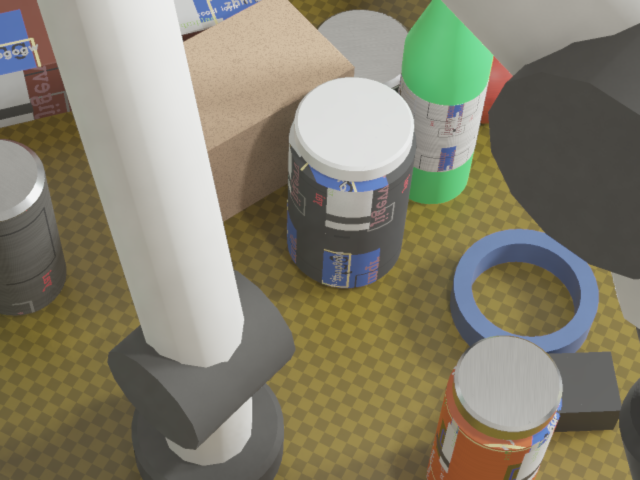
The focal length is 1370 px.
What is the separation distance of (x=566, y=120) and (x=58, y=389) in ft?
1.97

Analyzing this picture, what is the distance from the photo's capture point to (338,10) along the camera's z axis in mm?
1118

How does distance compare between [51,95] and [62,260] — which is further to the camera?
[51,95]

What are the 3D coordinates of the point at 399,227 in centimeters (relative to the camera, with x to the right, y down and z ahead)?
(5.4, -0.9, 93.5)

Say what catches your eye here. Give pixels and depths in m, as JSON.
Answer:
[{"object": "jar", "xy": [349, 181], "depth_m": 0.866}]

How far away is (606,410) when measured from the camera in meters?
0.89

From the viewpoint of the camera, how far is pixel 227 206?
38.82 inches

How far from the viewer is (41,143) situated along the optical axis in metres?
1.03

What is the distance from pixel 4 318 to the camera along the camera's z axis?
94.8cm

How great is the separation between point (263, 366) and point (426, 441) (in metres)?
0.17

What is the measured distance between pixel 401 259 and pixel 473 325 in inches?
3.34

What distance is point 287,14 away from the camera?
0.99 metres

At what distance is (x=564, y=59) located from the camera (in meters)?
0.38

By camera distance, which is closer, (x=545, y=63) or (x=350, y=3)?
(x=545, y=63)

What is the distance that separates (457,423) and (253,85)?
0.983 ft

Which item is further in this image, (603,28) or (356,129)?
(356,129)

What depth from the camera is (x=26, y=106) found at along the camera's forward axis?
3.376ft

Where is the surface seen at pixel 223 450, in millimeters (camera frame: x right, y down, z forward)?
(-59, 129, 841)
